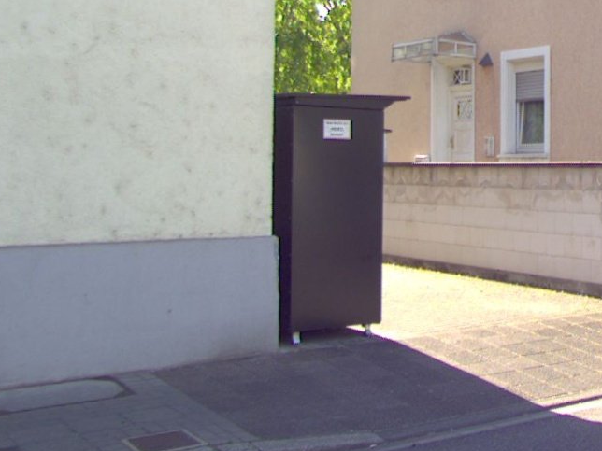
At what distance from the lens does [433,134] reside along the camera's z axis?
18467mm

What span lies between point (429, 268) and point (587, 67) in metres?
4.69

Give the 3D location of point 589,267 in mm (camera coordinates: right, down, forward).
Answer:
(3182, 470, 10010)

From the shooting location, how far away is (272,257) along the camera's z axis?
291 inches

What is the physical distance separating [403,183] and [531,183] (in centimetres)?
279

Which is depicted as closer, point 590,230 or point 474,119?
point 590,230

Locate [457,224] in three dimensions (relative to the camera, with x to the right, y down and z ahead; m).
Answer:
(2.05, 0.00, 12.16)

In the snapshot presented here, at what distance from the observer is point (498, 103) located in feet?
54.3

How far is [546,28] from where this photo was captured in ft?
50.3

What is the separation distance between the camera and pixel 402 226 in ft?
43.7

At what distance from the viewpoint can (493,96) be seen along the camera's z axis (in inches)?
659

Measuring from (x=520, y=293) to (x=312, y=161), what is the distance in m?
3.48

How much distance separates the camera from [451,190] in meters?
12.3

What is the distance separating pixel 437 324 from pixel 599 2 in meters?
8.10

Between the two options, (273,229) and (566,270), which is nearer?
(273,229)

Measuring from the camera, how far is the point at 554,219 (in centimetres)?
1049

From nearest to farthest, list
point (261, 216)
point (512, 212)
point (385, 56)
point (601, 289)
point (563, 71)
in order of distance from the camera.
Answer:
point (261, 216) → point (601, 289) → point (512, 212) → point (563, 71) → point (385, 56)

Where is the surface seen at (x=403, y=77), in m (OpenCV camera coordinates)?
(2.11, -2.98, 19.26)

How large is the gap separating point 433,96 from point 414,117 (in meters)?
0.76

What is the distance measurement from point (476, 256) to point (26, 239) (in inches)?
257

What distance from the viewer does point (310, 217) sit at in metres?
7.64

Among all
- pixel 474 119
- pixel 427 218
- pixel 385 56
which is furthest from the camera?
pixel 385 56

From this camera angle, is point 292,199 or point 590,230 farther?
point 590,230
